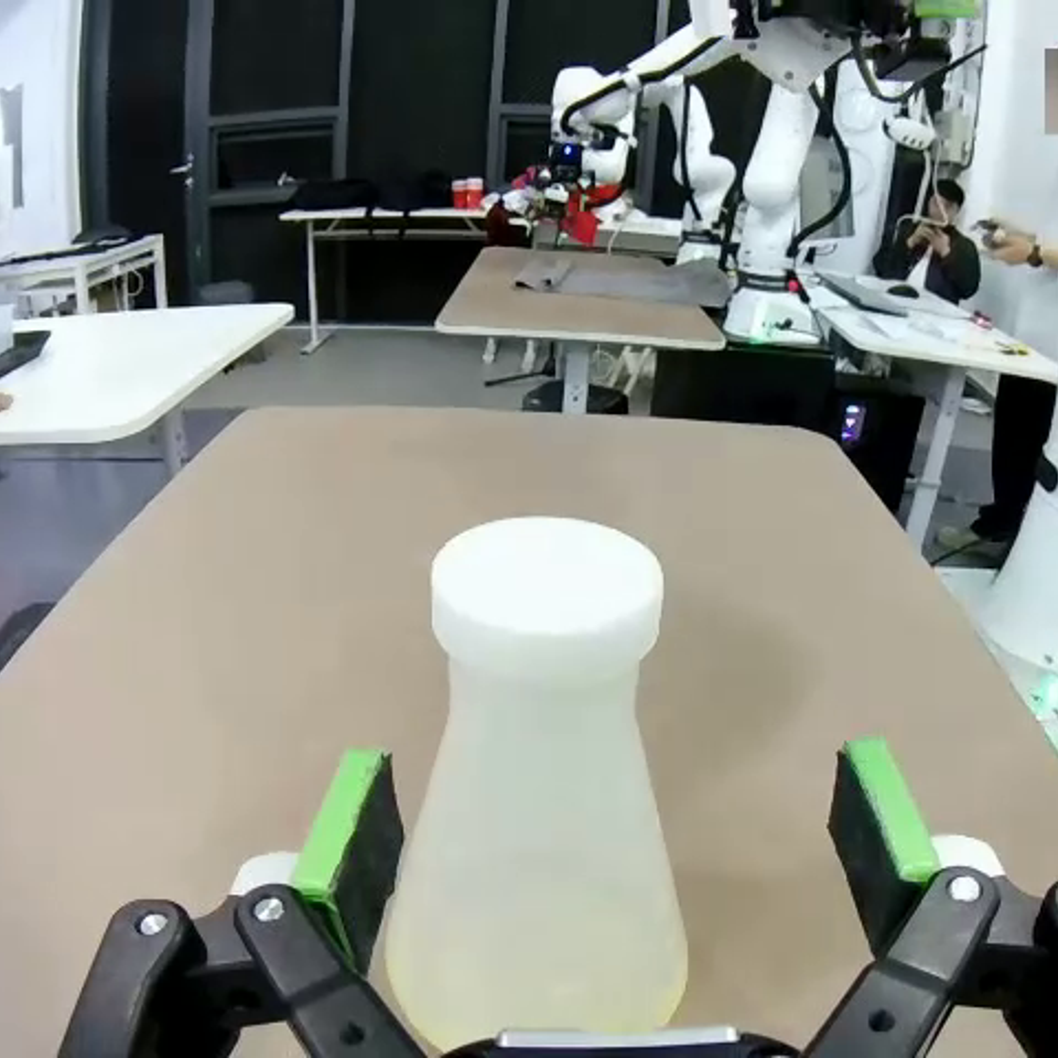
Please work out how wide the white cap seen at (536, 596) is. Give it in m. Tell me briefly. 0.048 m, roughly.
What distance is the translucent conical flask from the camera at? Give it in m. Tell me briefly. The camera is 0.185 m from the translucent conical flask.
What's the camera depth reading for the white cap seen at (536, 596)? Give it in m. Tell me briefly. 0.164 m or so.
